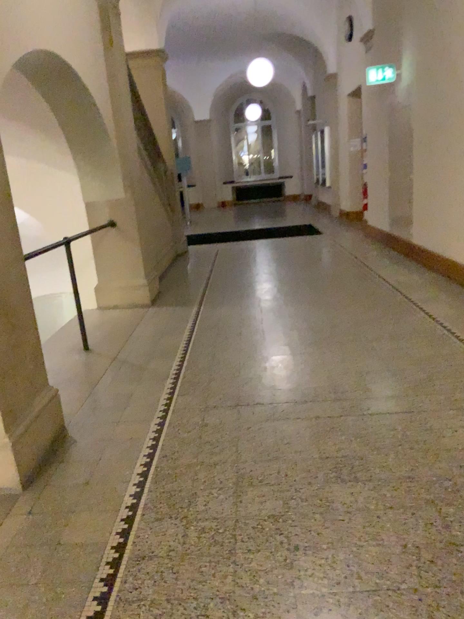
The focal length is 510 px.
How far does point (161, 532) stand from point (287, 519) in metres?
0.50

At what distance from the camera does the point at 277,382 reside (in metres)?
3.30

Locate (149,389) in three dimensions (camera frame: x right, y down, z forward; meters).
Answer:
(-0.53, 0.57, 3.36)

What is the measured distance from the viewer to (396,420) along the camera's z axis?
2.69m

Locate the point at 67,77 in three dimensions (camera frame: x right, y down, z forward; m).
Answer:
(-1.34, -1.85, 4.20)

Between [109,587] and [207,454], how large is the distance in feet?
2.82

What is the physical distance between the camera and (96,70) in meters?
4.59

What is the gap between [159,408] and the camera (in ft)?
10.1

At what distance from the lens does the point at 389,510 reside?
203 cm

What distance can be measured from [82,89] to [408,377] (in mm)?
3581

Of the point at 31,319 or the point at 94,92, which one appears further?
the point at 94,92

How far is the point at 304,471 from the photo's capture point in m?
2.32

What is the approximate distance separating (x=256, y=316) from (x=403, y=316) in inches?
50.2

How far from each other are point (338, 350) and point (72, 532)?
7.45 ft

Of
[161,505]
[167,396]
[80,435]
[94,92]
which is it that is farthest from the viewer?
[94,92]

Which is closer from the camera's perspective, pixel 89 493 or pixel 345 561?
pixel 345 561

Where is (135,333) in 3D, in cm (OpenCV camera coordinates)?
(-85, 27, 453)

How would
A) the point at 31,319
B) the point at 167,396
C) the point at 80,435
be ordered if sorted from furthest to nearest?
1. the point at 167,396
2. the point at 80,435
3. the point at 31,319

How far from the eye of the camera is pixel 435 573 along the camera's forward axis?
1710mm

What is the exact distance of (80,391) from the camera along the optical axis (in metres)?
3.34

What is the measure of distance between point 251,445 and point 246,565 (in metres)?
0.81

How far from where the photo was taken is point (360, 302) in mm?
4848

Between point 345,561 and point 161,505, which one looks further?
point 161,505
